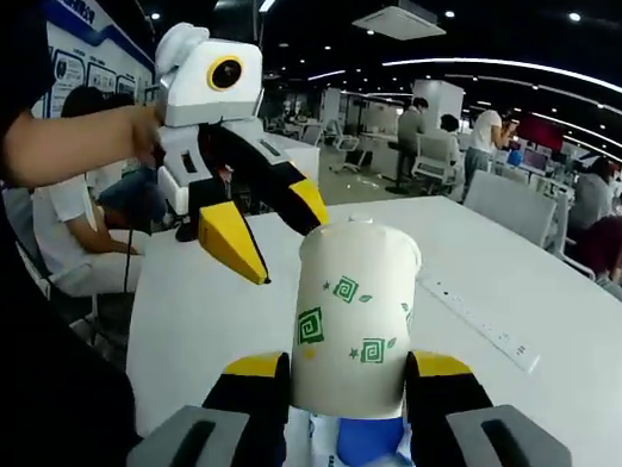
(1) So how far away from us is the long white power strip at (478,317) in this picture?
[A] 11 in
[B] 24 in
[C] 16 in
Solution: C
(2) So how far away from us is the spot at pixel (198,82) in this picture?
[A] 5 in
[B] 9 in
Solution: A
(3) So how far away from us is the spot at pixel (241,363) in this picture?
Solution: 4 in
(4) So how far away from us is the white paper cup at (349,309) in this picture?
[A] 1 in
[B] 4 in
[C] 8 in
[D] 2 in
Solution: B
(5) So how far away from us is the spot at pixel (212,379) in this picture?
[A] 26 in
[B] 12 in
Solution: B
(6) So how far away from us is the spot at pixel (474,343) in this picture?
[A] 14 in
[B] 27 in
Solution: A
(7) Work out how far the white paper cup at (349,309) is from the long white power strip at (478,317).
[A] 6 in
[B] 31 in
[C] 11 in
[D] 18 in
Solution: D
